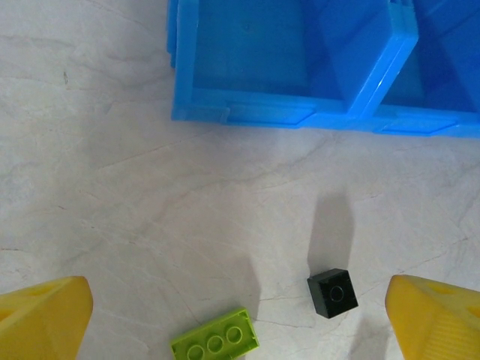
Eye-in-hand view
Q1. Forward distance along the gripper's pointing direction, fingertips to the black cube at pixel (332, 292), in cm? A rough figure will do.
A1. 11 cm

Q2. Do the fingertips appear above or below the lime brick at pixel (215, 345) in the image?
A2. above

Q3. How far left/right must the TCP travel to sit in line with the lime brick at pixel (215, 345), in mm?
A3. 16 mm to the left

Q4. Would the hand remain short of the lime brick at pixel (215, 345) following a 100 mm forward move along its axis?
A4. no

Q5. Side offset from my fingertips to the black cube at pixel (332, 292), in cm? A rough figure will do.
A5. 8 cm to the right

